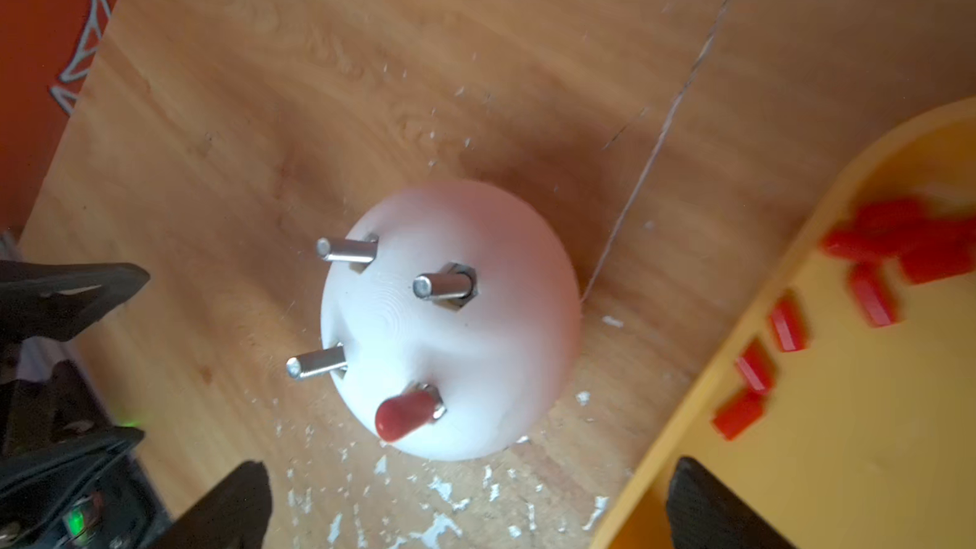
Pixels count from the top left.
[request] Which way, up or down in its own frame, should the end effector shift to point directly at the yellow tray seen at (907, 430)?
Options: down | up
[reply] down
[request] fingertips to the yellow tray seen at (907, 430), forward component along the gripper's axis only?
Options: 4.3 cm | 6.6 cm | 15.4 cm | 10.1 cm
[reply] 6.6 cm
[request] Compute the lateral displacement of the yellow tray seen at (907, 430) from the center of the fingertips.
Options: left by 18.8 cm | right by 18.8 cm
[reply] right by 18.8 cm
